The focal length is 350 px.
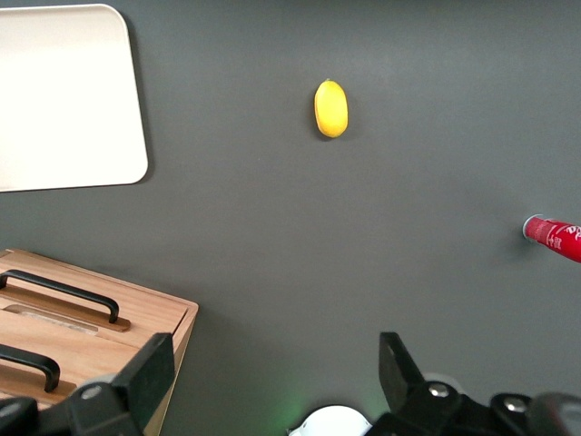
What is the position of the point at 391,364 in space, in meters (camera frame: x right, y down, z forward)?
(0.032, 0.048, 0.114)

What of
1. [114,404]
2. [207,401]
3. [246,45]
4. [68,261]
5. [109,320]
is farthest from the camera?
[207,401]

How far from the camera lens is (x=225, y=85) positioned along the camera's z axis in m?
0.550

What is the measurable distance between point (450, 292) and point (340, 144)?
34.1 centimetres

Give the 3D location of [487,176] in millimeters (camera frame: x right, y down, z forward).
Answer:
(334, -72, 600)

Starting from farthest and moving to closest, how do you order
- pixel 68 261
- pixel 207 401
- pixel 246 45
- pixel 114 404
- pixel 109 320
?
pixel 207 401, pixel 68 261, pixel 246 45, pixel 109 320, pixel 114 404

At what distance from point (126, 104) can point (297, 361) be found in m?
0.541

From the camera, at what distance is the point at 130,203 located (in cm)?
58.5

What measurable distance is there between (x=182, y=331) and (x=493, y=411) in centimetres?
51.6

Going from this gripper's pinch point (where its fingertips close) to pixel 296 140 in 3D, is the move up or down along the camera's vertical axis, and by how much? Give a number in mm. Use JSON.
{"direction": "up", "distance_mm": 181}

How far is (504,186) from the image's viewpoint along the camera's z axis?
60.5cm

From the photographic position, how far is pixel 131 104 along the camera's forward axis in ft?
1.798

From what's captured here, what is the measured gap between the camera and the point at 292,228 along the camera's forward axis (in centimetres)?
60.6

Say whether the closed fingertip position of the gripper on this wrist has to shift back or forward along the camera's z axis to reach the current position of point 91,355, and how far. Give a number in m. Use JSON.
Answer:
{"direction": "forward", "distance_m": 0.265}

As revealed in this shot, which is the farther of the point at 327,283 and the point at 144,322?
the point at 327,283

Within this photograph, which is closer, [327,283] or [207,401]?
[327,283]

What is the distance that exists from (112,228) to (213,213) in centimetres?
17.6

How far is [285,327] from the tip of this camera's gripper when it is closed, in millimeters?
514

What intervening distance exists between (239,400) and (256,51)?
2.073 ft

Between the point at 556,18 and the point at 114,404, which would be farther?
the point at 556,18

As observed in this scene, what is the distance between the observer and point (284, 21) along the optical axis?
0.533m

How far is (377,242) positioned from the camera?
61.8 centimetres

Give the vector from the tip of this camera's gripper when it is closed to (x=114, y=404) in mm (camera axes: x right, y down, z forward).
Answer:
(-40, -1, -58)

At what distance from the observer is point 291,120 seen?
56.6cm

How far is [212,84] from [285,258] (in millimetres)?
310

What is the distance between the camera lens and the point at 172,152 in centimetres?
56.9

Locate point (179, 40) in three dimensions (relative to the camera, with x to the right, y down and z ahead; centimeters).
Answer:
(-17.7, -27.4, 53.3)
